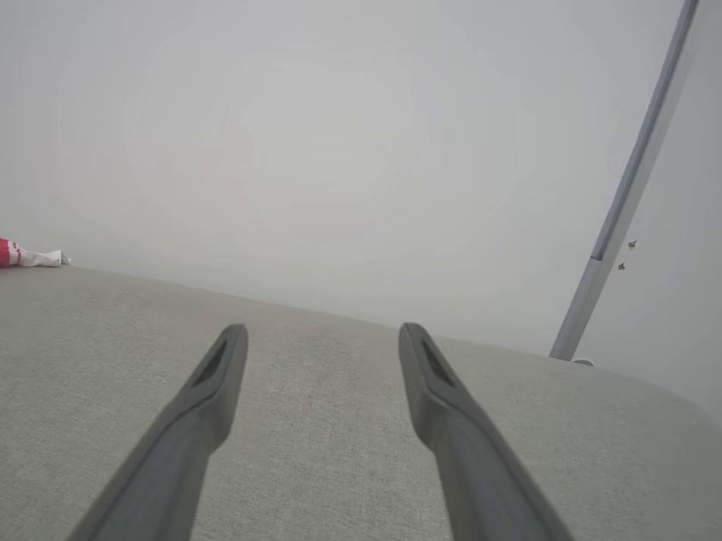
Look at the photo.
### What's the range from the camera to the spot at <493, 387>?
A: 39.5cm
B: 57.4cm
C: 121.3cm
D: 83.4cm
A

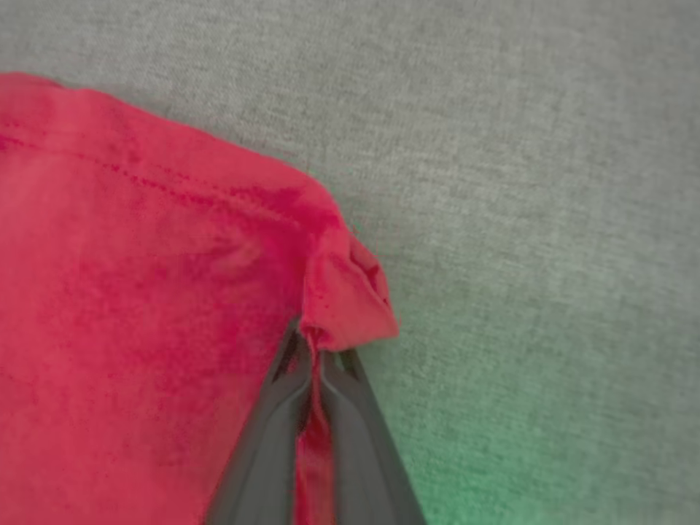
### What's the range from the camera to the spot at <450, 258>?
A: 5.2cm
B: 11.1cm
B

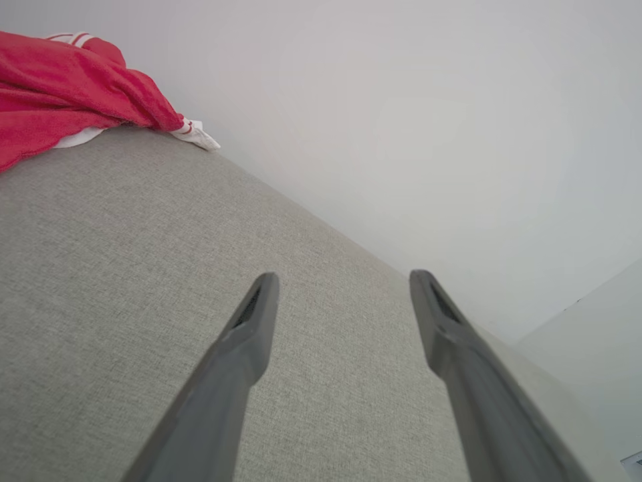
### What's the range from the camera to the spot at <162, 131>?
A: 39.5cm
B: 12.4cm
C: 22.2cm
A

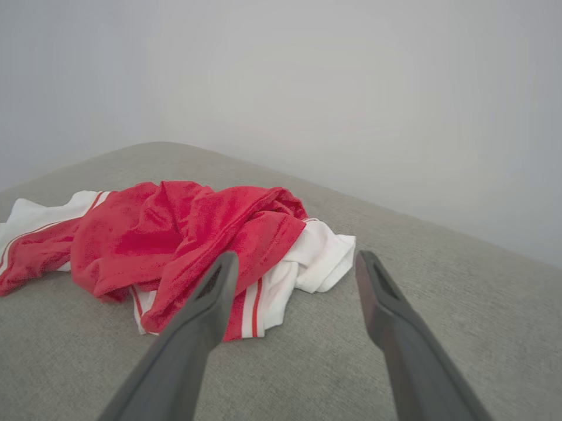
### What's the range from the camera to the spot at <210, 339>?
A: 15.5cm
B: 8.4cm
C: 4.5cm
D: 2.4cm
B

